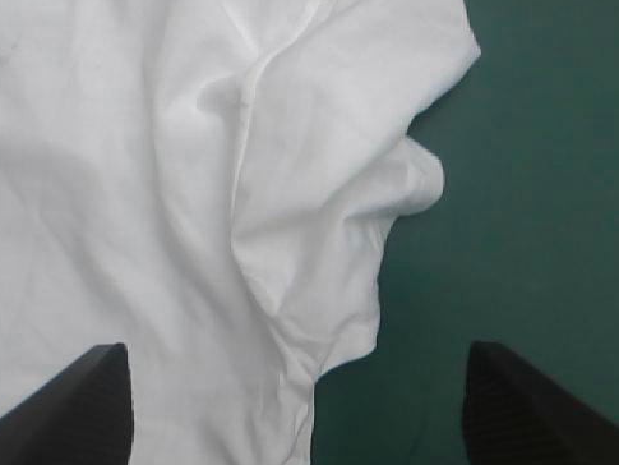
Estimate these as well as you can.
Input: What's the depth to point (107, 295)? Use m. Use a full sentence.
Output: Measured from the camera, point (107, 295) is 0.297 m away.
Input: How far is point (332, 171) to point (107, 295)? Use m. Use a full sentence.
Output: Taking depth into account, point (332, 171) and point (107, 295) are 0.121 m apart.
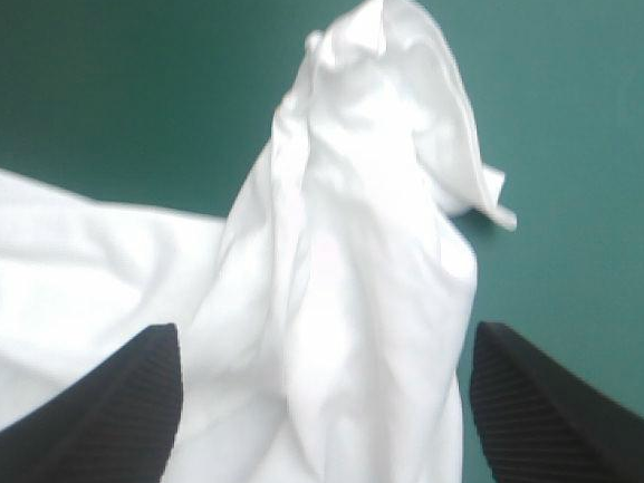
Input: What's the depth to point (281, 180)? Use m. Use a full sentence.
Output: Measured from the camera, point (281, 180) is 0.310 m away.
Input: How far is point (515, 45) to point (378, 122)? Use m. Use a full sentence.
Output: Taking depth into account, point (515, 45) and point (378, 122) are 0.095 m apart.
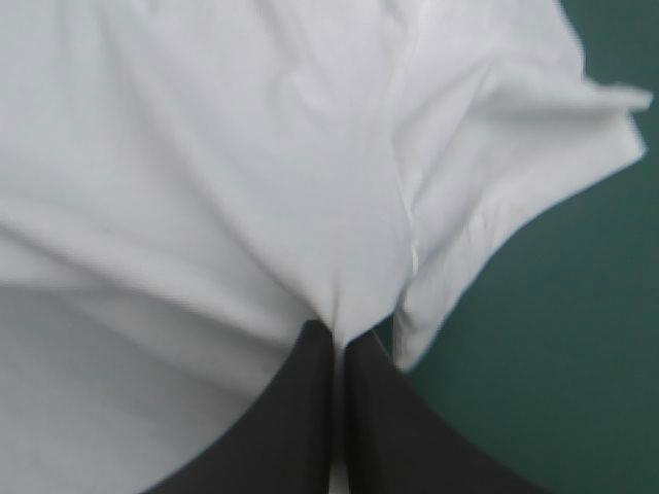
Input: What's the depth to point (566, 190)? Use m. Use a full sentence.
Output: Measured from the camera, point (566, 190) is 0.280 m away.
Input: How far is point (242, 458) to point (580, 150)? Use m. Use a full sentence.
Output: Taking depth into account, point (242, 458) and point (580, 150) are 0.270 m apart.
